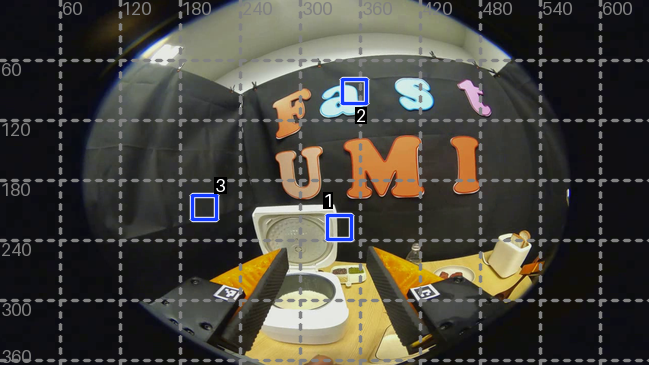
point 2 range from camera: 73.7 cm
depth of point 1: 81.3 cm
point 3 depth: 64.7 cm
